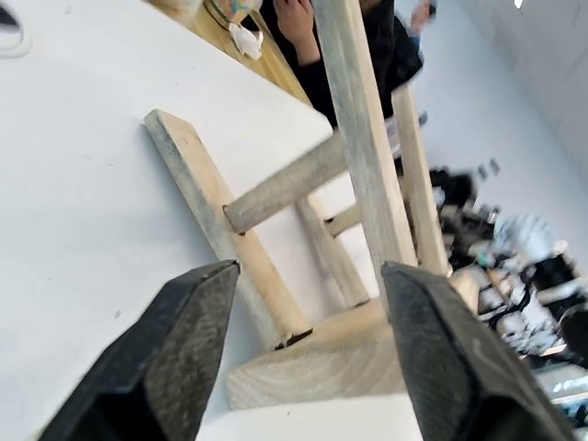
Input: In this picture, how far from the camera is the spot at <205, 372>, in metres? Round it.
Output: around 0.07 metres
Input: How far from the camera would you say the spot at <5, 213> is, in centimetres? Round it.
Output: around 14 centimetres
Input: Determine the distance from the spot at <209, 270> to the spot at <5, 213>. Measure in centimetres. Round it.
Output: around 14 centimetres
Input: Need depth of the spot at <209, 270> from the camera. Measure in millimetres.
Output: around 83 millimetres
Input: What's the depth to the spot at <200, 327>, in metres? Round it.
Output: around 0.07 metres
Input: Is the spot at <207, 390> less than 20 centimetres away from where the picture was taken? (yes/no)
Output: yes
